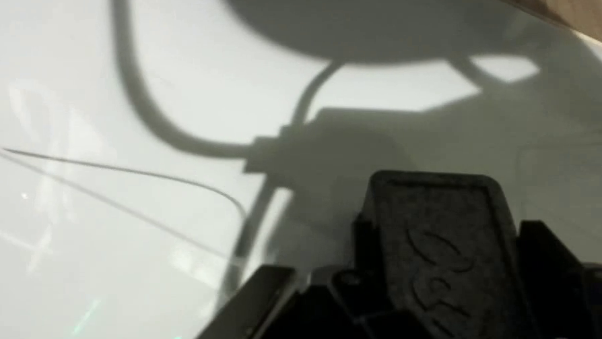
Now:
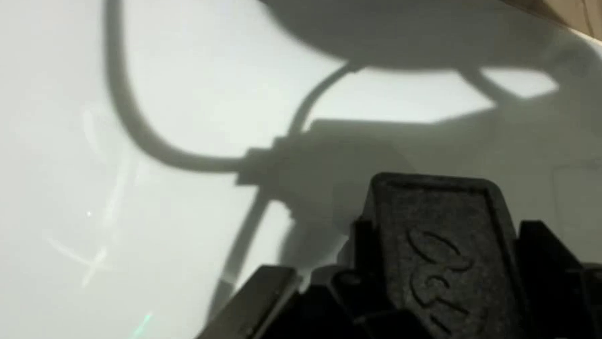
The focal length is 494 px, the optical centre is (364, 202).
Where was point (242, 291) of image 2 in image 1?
on the gripper
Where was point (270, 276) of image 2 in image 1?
on the gripper
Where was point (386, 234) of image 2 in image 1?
on the gripper
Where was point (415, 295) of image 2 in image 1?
moved
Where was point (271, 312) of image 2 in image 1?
on the gripper
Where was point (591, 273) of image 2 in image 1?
on the gripper
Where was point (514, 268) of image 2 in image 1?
on the gripper
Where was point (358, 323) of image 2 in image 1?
on the gripper
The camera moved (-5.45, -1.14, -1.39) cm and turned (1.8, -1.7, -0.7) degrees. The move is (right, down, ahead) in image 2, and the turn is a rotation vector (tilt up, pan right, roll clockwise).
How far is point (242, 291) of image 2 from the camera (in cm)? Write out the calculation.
In image 1: it moves with the camera, so can't triangulate
Depth by eye ≈ 11.6 cm
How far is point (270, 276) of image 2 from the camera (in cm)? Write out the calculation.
In image 1: it moves with the camera, so can't triangulate
Depth by eye ≈ 11.9 cm
